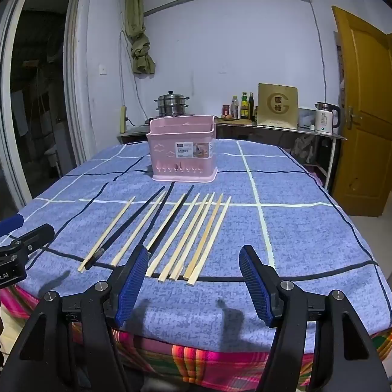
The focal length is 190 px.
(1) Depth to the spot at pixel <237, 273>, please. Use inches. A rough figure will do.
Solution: Looks like 7 inches.
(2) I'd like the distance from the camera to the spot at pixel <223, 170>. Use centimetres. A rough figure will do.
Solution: About 46 centimetres.
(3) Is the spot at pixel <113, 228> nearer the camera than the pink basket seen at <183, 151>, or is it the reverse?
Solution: The spot at pixel <113, 228> sits closer.
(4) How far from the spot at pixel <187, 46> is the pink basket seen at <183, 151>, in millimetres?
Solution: Somewhere around 1689 millimetres.
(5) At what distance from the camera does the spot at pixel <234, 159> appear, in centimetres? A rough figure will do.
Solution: About 54 centimetres.
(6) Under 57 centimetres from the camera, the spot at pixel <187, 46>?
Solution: No.
